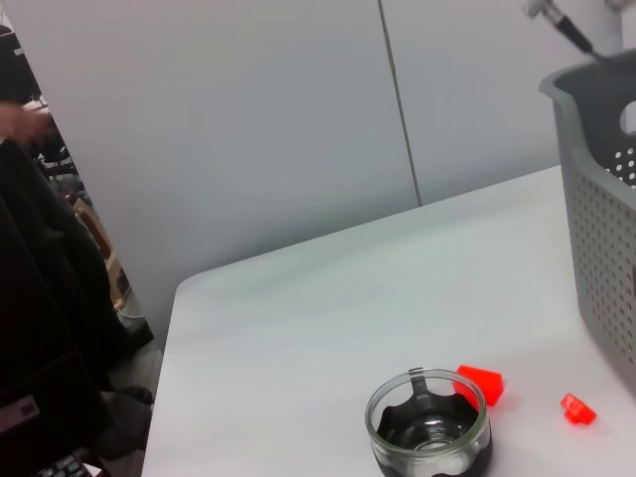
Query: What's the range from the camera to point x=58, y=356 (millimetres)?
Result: ~644 millimetres.
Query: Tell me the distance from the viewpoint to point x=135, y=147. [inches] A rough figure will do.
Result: ~28 inches.
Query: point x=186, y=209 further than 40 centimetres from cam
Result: Yes.
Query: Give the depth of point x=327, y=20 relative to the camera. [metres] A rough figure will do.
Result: ~0.70 metres.
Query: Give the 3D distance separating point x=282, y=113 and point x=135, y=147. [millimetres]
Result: ~180 millimetres.
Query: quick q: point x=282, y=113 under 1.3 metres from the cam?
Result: Yes.
